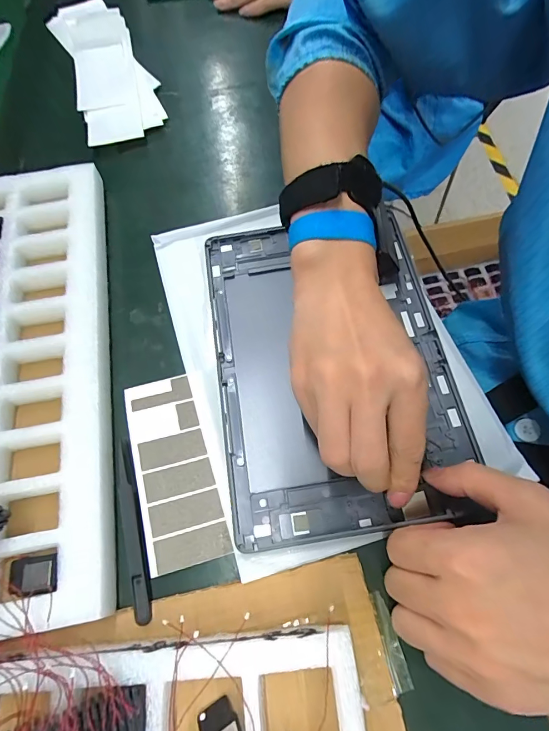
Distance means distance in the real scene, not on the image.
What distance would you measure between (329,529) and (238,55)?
54.0cm

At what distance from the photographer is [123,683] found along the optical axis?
0.637 feet

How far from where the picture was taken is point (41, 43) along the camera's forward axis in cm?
48.6

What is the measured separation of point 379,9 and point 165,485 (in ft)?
1.075

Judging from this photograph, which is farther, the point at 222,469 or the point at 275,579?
the point at 222,469

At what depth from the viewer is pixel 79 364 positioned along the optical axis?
0.289m

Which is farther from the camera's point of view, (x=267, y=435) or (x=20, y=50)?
(x=20, y=50)

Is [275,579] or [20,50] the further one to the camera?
[20,50]

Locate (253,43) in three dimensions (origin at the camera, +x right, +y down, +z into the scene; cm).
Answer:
(-2.6, -39.6, 49.6)

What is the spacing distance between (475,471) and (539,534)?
0.047 metres

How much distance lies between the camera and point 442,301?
968 millimetres

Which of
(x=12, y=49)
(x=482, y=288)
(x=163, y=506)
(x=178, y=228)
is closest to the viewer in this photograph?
(x=163, y=506)

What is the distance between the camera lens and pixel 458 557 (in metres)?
0.186

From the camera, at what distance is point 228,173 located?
0.395 meters

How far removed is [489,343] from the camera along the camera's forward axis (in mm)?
383

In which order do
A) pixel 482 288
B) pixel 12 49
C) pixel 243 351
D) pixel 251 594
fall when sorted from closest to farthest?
pixel 251 594 < pixel 243 351 < pixel 12 49 < pixel 482 288

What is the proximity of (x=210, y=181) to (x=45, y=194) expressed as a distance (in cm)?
15.1

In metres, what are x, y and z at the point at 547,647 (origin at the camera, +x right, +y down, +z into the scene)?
(0.117, 0.121, 0.164)

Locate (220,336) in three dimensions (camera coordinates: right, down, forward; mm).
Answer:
(-43, -23, 311)

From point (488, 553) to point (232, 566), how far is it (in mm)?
145

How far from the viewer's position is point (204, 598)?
0.766ft

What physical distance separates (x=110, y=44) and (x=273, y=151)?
0.245 meters

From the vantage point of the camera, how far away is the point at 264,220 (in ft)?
1.182
